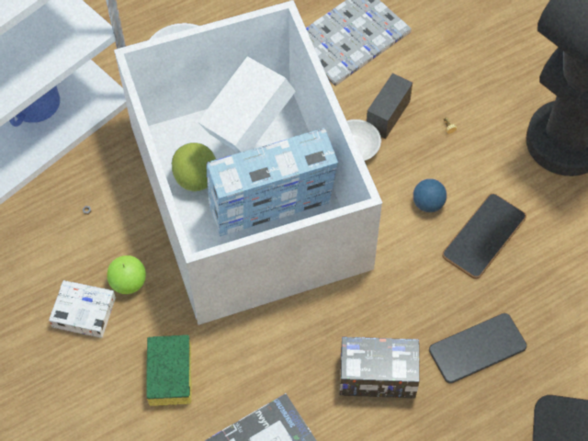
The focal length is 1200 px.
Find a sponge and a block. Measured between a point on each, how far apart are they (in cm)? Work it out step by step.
Sponge: at (168, 370), depth: about 183.5 cm
Block: at (390, 104), depth: about 204.1 cm
Offset across the image: about 55.7 cm
Depth offset = 204.1 - 183.5 = 20.6 cm
Straight-line distance = sqrt(offset across the image^2 + depth offset^2) = sqrt(55.7^2 + 20.6^2) = 59.4 cm
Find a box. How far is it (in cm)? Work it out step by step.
Pixel: (379, 367)
Edges: (340, 366), (419, 368)
Size in pixels = sqrt((419 - 340)^2 + (368 - 366)^2) = 79 px
Actual size: about 11.8 cm
Distance from the camera = focal length * actual size / size in pixels = 1200 * 11.8 / 79 = 179.2 cm
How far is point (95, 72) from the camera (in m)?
2.13
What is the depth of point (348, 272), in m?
1.93
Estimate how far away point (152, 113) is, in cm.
206.2
